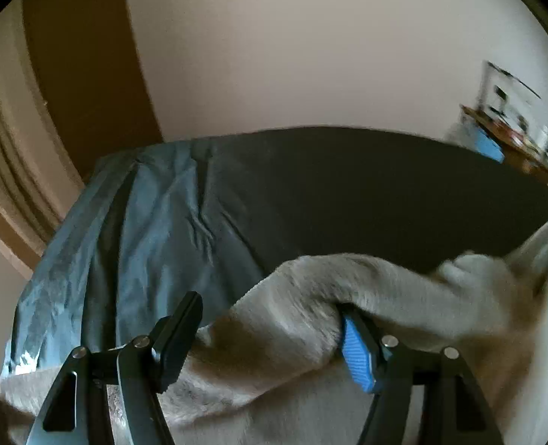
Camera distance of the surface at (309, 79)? 113.7 cm.
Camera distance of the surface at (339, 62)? 104.4 cm.
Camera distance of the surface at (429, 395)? 4.8 cm.
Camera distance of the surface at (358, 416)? 10.7 cm.
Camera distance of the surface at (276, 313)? 9.7 cm.
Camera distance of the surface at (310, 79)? 113.4 cm.
